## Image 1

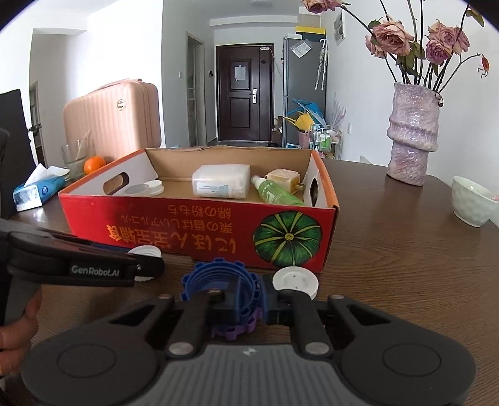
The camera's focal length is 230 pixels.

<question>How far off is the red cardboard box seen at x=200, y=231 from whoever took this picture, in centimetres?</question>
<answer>Roughly 20.3cm.</answer>
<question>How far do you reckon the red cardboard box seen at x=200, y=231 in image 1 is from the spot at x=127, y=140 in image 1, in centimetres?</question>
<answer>That's roughly 46.2cm.</answer>
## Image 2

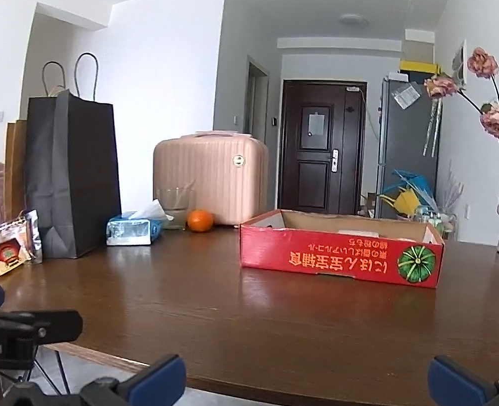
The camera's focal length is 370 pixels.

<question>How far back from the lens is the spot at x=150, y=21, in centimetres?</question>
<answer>I'd say 327.4cm.</answer>
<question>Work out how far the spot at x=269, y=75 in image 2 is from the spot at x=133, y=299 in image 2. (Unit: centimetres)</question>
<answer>Roughly 453.4cm in a straight line.</answer>
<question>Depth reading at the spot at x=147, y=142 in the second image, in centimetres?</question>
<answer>Maybe 335.7cm.</answer>
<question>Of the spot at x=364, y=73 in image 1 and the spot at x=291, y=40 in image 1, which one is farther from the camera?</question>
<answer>The spot at x=291, y=40 in image 1 sits farther back.</answer>
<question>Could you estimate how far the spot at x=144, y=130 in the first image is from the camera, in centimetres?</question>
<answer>Close to 52.8cm.</answer>
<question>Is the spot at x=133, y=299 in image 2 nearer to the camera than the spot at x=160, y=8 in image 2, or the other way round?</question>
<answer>Going with the spot at x=133, y=299 in image 2.</answer>
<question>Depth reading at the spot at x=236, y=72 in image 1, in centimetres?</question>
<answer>I'd say 385.1cm.</answer>
